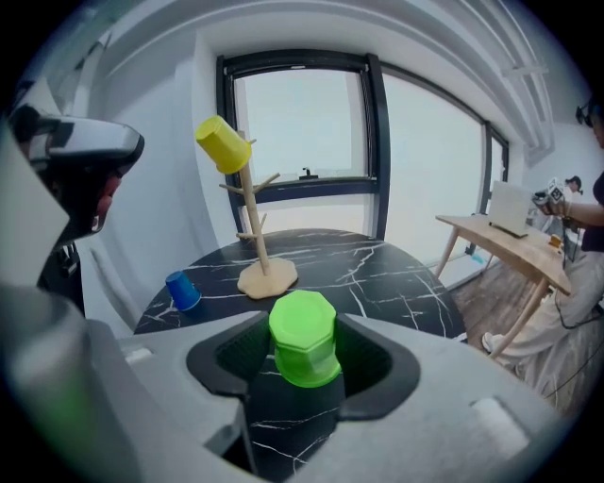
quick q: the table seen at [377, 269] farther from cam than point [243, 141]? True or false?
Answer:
True.
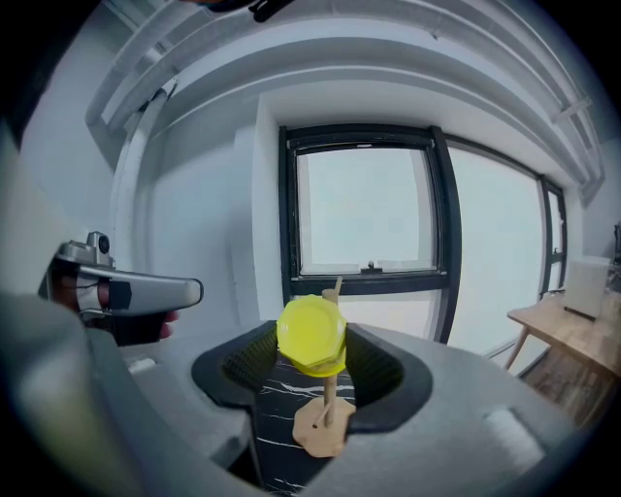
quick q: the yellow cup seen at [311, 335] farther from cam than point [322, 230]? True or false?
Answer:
False.
